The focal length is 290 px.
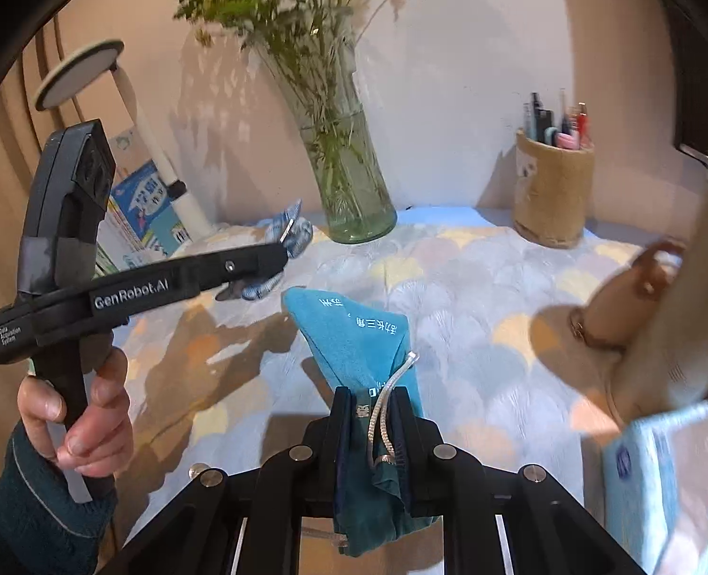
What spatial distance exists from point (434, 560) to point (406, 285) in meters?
0.230

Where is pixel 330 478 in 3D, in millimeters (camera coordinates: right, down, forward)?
(-7, 50, 65)

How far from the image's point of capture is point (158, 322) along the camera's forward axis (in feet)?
1.181

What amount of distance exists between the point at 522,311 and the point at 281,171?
0.390 m

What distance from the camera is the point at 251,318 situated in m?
0.306

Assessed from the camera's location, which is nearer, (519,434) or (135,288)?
(135,288)

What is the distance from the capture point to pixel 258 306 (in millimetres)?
316

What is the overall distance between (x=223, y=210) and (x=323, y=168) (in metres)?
0.295

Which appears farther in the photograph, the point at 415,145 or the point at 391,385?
the point at 415,145

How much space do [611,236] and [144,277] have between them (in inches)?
17.39

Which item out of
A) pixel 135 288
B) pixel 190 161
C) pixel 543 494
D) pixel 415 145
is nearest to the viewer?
pixel 543 494

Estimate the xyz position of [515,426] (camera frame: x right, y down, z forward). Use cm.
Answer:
(10.6, 8.8, 15.4)

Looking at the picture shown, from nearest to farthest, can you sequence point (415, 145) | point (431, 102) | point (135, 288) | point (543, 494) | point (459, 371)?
point (543, 494)
point (135, 288)
point (459, 371)
point (431, 102)
point (415, 145)

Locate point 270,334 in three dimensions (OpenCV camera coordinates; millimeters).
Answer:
(-82, 45, 279)

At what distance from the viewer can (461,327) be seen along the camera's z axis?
0.741ft

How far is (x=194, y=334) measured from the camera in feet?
1.028

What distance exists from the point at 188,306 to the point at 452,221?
36.8cm

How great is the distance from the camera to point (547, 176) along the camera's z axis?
0.224 meters

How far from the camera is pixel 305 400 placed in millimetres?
215

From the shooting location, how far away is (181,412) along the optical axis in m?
0.234

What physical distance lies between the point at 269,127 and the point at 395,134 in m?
0.187

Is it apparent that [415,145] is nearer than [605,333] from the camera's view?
No

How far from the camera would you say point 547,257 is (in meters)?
0.252
